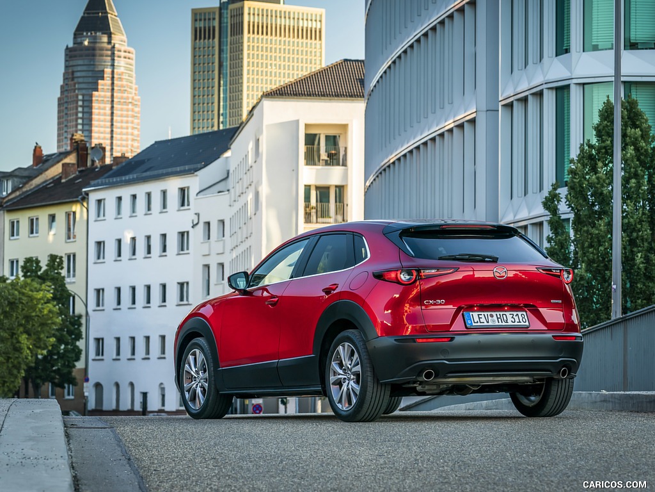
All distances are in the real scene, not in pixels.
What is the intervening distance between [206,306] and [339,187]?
66.3 meters

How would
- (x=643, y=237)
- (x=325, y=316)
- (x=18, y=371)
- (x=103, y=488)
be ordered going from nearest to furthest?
(x=103, y=488) < (x=325, y=316) < (x=643, y=237) < (x=18, y=371)

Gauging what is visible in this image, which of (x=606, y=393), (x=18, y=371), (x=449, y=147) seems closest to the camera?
(x=606, y=393)

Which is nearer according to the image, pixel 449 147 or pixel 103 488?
pixel 103 488

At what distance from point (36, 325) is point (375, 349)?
66235 millimetres

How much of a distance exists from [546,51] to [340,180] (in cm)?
4794

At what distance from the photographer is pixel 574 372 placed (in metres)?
10.4

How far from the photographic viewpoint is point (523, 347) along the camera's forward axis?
991 cm

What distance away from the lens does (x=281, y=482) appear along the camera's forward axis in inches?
263

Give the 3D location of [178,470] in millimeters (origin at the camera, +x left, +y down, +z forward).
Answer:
(831, 1253, 7152)

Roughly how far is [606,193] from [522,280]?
41.1ft

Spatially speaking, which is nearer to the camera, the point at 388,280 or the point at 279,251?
the point at 388,280

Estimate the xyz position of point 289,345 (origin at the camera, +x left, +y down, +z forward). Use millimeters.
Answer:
(328, 857, 11031)

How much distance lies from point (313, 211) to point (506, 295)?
68.2m

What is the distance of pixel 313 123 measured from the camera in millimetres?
79750

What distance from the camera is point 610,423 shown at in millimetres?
10297

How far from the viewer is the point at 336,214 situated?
3081 inches

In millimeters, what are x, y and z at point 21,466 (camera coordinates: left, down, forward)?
(1550, 1113, 6484)

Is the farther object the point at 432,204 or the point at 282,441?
the point at 432,204

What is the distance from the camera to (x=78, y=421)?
35.6ft

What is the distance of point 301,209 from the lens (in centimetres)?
7750

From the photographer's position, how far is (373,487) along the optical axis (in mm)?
6473

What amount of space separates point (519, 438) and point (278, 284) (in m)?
3.31
